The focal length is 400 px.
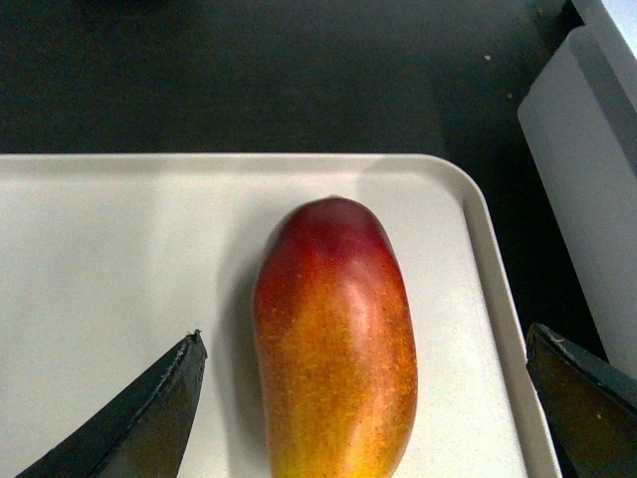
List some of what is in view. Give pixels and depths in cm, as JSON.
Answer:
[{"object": "beige tray", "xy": [101, 258], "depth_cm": 19.6}, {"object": "dark red mango", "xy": [335, 340], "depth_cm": 12.8}]

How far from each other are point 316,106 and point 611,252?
0.18 m

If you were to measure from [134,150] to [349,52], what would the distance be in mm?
161

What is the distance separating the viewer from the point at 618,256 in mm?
159

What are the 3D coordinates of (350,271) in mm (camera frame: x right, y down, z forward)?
(7, 8, 141)

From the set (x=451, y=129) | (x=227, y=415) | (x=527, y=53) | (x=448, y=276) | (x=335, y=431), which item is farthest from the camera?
(x=527, y=53)

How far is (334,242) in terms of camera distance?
147mm

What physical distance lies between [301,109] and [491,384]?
0.626 ft

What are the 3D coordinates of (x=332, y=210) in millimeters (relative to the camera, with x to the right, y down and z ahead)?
(1, -15, 160)

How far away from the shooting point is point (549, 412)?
3.60 inches

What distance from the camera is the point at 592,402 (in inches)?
3.09

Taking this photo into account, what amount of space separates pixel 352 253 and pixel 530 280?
114 millimetres

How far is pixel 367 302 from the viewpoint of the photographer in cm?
13.7

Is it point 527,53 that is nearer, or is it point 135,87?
point 135,87

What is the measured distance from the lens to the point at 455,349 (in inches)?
7.30

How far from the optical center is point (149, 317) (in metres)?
0.18

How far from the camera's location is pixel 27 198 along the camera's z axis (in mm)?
209

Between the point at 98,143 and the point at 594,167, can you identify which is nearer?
the point at 594,167
